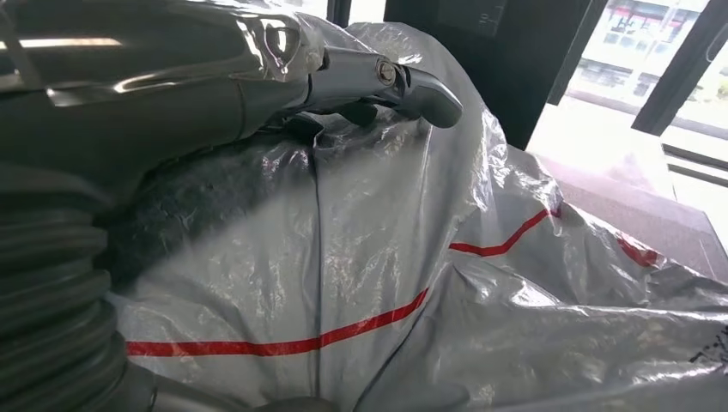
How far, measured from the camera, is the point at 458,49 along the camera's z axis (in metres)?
0.304
